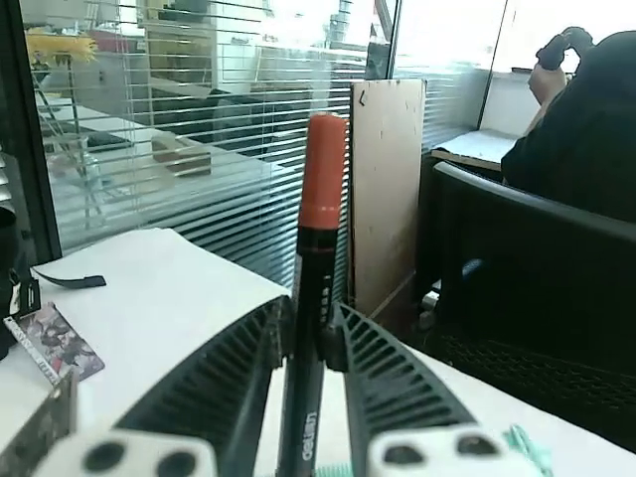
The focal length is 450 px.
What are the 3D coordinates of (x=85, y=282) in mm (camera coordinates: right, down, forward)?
(-302, 55, 564)

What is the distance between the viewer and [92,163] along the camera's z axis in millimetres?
733

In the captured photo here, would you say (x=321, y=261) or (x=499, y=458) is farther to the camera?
(x=321, y=261)

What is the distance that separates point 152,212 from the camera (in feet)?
2.75

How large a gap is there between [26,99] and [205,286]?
0.34m

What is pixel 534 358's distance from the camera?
0.63 metres

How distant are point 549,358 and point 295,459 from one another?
0.58 m

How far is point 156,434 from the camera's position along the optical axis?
0.247 feet

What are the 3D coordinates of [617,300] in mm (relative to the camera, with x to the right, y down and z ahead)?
(353, 75, 546)

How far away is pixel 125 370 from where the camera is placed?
0.45 m

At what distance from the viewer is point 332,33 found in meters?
1.14

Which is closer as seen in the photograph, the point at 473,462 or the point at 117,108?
the point at 473,462

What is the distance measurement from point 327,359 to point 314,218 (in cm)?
3.9

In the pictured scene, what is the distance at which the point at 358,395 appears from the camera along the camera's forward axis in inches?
3.71

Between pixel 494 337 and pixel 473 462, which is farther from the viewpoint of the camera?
pixel 494 337

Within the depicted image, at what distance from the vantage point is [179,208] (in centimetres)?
89.2

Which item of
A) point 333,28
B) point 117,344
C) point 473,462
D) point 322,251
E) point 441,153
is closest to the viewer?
point 473,462

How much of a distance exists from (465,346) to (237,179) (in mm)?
605

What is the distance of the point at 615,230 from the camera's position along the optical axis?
1.685 feet

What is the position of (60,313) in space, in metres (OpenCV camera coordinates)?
(-0.282, 0.079, 0.475)

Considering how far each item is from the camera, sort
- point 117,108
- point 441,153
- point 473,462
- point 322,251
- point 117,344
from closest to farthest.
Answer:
1. point 473,462
2. point 322,251
3. point 117,344
4. point 117,108
5. point 441,153

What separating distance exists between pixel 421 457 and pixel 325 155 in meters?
0.08

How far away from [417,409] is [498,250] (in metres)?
0.55
